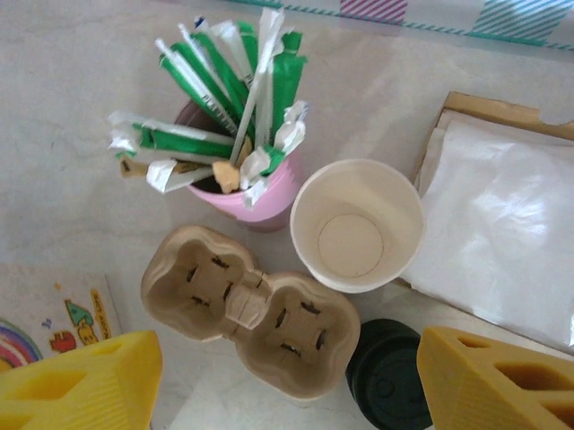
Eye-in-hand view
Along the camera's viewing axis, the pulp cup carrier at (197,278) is 15.4 inches out.
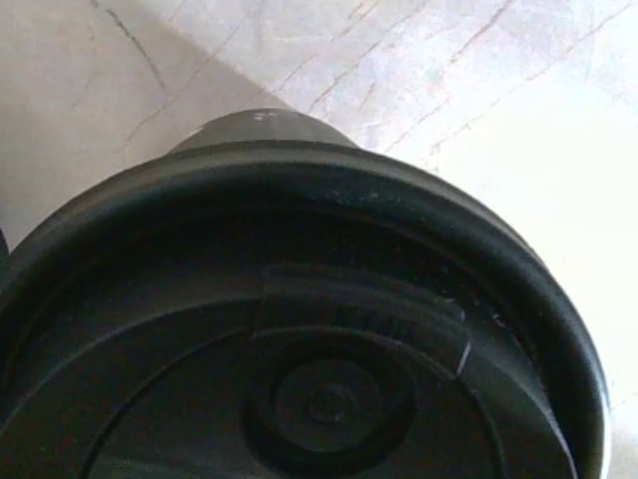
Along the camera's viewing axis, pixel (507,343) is 3.1 inches out.
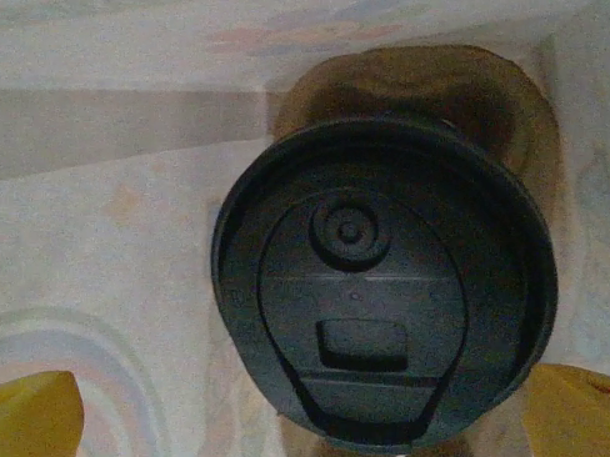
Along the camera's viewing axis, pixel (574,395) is 3.1 inches out.
